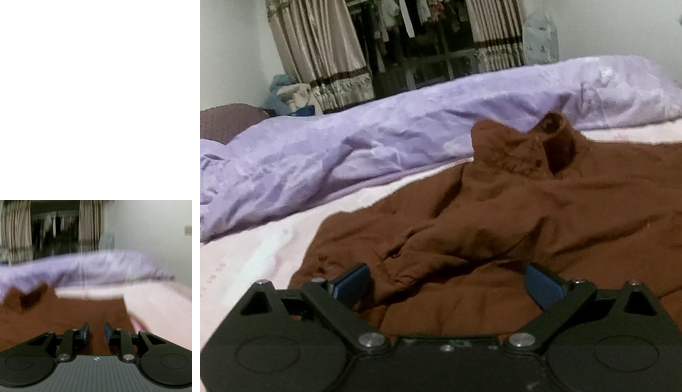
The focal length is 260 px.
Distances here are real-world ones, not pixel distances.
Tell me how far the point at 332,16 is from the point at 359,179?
7.439 ft

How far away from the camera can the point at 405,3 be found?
227.8 cm

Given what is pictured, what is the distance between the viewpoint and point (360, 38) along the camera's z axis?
2.398 m

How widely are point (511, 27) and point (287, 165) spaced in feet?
7.906

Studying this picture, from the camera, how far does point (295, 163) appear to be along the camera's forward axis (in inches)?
16.76

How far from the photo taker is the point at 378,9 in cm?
227.0

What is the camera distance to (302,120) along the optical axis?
53.48 inches

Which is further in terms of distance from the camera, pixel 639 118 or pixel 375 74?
pixel 375 74

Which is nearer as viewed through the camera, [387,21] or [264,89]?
[264,89]

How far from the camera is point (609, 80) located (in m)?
0.500

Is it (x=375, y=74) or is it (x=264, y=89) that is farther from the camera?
(x=375, y=74)

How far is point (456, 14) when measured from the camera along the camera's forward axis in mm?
2516

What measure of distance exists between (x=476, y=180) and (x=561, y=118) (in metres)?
0.148

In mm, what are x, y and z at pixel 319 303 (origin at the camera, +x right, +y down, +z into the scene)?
(-42, 36, 75)

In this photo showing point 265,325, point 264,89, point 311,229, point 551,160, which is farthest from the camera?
point 264,89

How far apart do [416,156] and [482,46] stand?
217.2cm

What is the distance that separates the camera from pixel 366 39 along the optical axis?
2.452 metres

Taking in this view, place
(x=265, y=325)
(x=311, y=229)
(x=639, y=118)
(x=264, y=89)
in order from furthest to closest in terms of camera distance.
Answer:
(x=264, y=89), (x=639, y=118), (x=311, y=229), (x=265, y=325)

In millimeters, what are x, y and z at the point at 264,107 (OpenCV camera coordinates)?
(-1579, -806, 1796)

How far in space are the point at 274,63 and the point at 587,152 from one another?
285.9 centimetres

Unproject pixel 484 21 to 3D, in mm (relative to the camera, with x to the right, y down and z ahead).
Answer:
(390, -1624, 1971)

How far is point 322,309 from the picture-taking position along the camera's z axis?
0.232 feet

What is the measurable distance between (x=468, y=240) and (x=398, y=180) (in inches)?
9.95
